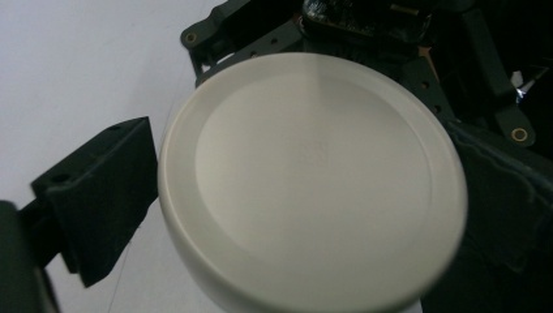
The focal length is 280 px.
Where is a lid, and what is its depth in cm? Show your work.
Pixel: (313, 193)
Edges: (159, 181), (463, 184)
Apparent size = √((463 - 159)² + (184 - 181)²) = 304 px
Actual size ≈ 7.9 cm
Depth = focal length · actual size / apparent size = 280 · 7.9 / 304 = 7.3 cm
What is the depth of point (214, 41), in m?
0.14
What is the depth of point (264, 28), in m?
0.14
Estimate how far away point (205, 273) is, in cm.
6.4
